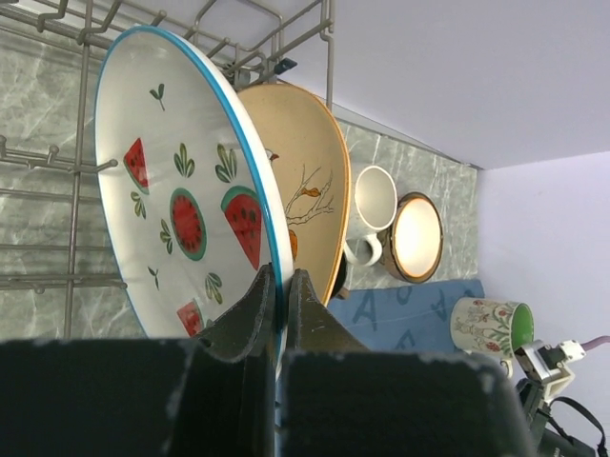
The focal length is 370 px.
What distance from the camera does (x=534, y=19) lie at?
32.4cm

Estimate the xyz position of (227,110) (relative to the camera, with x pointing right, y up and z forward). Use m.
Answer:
(-0.027, 0.043, 0.133)

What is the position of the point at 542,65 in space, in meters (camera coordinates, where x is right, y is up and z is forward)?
(0.257, 0.178, 0.396)

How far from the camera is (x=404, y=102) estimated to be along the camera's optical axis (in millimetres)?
513

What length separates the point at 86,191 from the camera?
1.068 feet

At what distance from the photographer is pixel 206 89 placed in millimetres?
159

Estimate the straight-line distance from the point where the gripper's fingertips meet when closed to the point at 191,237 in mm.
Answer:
76

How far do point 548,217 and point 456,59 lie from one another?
0.479 meters

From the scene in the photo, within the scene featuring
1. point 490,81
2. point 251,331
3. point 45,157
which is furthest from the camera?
point 490,81

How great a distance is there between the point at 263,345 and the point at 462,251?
745 millimetres

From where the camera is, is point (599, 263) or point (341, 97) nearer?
point (341, 97)

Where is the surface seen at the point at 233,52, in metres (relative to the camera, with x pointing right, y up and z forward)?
(-0.074, 0.186, 0.388)

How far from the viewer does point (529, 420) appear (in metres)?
0.329

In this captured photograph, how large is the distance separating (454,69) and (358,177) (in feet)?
0.532

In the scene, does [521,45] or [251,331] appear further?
[521,45]

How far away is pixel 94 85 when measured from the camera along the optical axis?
333 millimetres

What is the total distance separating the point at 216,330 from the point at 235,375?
40mm

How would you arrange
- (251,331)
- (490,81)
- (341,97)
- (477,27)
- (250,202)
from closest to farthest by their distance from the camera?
(251,331), (250,202), (477,27), (490,81), (341,97)

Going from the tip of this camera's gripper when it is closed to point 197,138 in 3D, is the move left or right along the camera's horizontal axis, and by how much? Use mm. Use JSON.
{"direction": "left", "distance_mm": 44}

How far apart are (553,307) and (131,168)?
2.548ft

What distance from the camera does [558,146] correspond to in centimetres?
64.6

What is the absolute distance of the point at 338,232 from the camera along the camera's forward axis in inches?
6.94

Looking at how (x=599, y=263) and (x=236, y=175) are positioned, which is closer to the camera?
(x=236, y=175)

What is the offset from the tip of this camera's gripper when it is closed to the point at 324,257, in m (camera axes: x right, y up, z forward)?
(0.016, 0.005, 0.028)

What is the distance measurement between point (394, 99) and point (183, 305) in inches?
16.20

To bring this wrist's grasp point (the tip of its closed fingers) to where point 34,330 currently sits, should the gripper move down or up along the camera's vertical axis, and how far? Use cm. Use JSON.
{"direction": "down", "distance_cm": 6.3}

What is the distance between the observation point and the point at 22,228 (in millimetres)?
296
